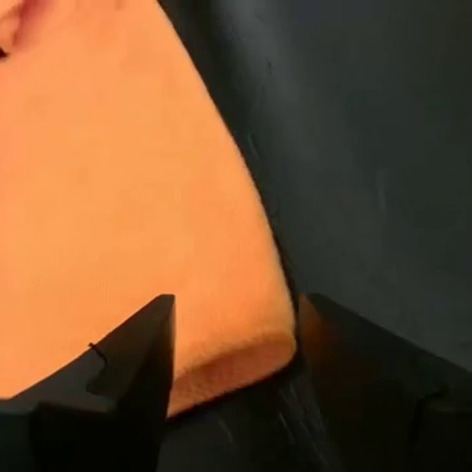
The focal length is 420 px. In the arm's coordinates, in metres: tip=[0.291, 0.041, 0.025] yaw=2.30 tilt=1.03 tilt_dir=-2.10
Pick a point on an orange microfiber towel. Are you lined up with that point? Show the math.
Orange microfiber towel: pixel (91, 211)
Spot straight below the gripper: (265, 339)
Offset right in the image ~ -0.079 m
Offset up in the image ~ 0.076 m
Image right, in the arm's axes = (cos(yaw), sin(yaw)) = (cos(2.30), sin(2.30)) = (-0.666, 0.746)
Image up, in the arm's axes = (-sin(yaw), cos(yaw)) = (-0.746, -0.666)
Move = offset right * image right + offset up * image up = -0.079 * (-0.666, 0.746) + 0.076 * (-0.746, -0.666) = (-0.004, -0.110) m
Target = tip + move = (0.291, 0.041) + (-0.004, -0.110) = (0.287, -0.069) m
Length of the move = sqrt((-0.004)**2 + (-0.110)**2) = 0.110 m
Lined up (within 0.02 m)? 0.110 >= 0.02, so no
